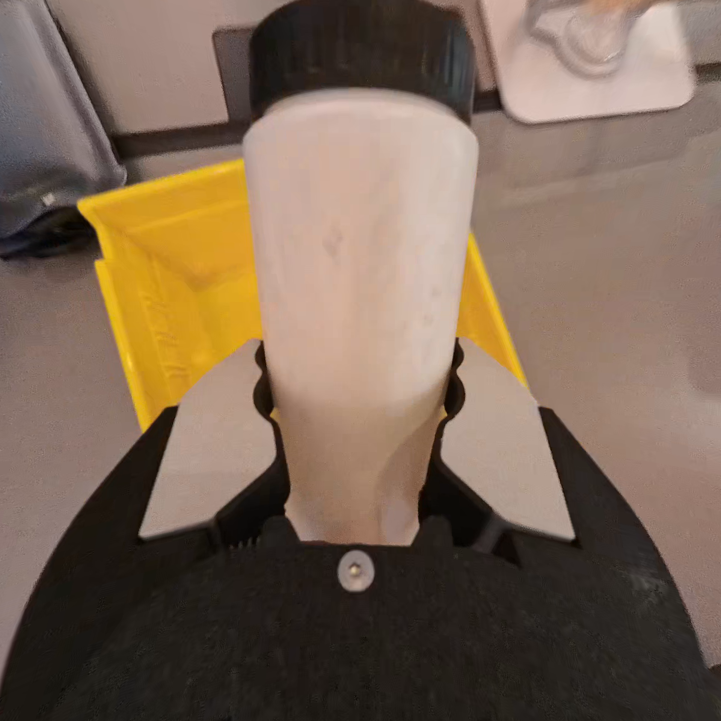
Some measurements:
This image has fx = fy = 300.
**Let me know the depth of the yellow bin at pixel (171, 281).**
230 millimetres from the camera.

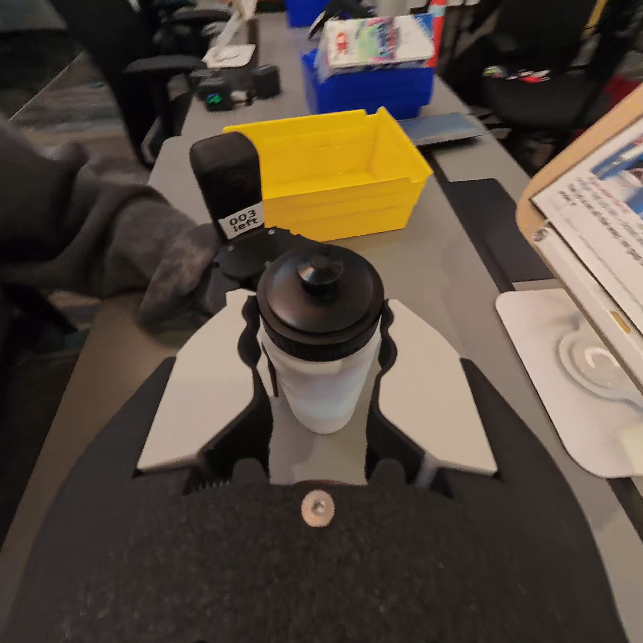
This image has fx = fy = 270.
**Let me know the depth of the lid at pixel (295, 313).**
122 millimetres from the camera.

